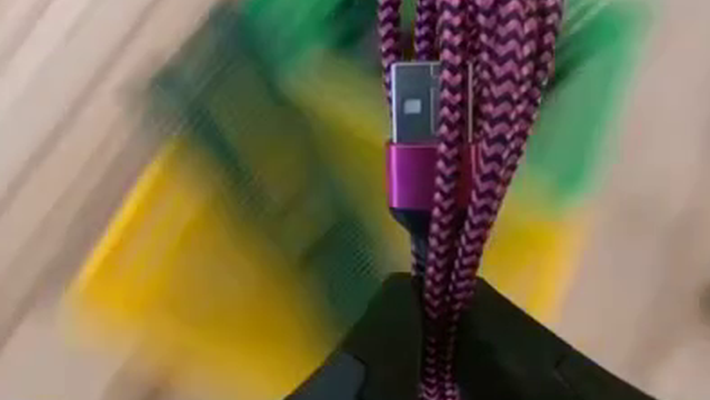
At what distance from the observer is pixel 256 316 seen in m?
0.248

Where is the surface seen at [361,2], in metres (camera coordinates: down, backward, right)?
(-0.085, -0.252, 0.003)

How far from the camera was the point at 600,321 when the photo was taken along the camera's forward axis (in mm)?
288

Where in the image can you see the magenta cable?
(449,146)

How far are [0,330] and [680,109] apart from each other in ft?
1.175

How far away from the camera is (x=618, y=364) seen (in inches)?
11.22

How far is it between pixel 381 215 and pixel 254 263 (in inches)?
2.42

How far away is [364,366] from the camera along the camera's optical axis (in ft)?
0.228

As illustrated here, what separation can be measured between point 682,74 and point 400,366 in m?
0.344

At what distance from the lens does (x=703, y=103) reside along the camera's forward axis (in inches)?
13.32

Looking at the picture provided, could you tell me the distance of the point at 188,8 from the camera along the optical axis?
27.5cm

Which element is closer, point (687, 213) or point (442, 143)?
point (442, 143)

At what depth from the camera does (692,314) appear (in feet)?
0.990

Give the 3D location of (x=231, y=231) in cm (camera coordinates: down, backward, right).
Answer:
(1.4, -25.3, -5.2)

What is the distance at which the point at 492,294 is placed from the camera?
3.74 inches

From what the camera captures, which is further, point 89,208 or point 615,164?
point 615,164

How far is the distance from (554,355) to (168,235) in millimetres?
192

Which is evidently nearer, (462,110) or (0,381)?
(462,110)
